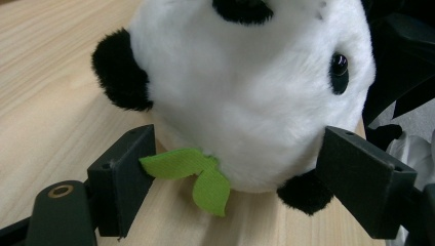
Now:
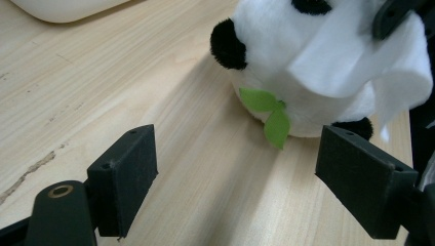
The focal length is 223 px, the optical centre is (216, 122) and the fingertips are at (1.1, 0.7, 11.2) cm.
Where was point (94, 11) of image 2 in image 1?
out of view
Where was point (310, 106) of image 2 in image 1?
[254, 164]
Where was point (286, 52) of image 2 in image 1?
[209, 86]
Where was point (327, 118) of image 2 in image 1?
[280, 175]
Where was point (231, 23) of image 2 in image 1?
[126, 36]
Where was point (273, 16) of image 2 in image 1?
[185, 26]
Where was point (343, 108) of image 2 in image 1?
[301, 163]
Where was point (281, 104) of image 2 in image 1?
[212, 160]
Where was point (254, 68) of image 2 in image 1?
[164, 109]
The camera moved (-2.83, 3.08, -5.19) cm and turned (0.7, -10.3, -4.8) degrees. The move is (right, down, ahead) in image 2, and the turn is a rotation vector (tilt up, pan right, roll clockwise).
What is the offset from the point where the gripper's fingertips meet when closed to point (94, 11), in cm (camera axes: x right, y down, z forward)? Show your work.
In image 1: out of view, so can't triangulate
Estimated depth ≈ 22.3 cm
Right of the camera = (x − centre x) × depth / focal length = (94 − 216) × 22.3 / 223 = -12.2 cm
Down from the camera = (y − centre y) × depth / focal length = (11 − 122) × 22.3 / 223 = -11.1 cm
Offset = (right, down, depth) − fingertips = (-12.2, -11.1, 22.3) − (1.1, 0.7, 11.2) = (-13.3, -11.8, 11.1) cm
Would the fingertips close on that exact spot? no
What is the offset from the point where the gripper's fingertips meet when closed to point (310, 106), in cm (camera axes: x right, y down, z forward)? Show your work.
In image 1: (254, 164)
Lens distortion: small
Without the rotation = (254, 164) rotated by (-0.7, 10.3, 4.8) degrees = (293, 174)
Parallax in y = 174 − 106 = 68 px
Pixels from centre = 174 − 122 = 52 px
Depth = (focal length × move down − pixels from centre × move ahead) / parallax = (223 × 3.08 − 52 × (-5.19)) / 68 = (686.84 − (-269.88)) / 68 = 956.72 / 68 = 14.1 cm
Right of the camera = (x − centre x) × depth / focal length = (310 − 216) × 14.1 / 223 = 5.9 cm
Down from the camera = (y − centre y) × depth / focal length = (106 − 122) × 14.1 / 223 = -1.0 cm
Offset = (right, down, depth) − fingertips = (5.9, -1.0, 14.1) − (1.1, 0.7, 11.2) = (4.8, -1.7, 2.9) cm
Would the fingertips close on that exact spot? no
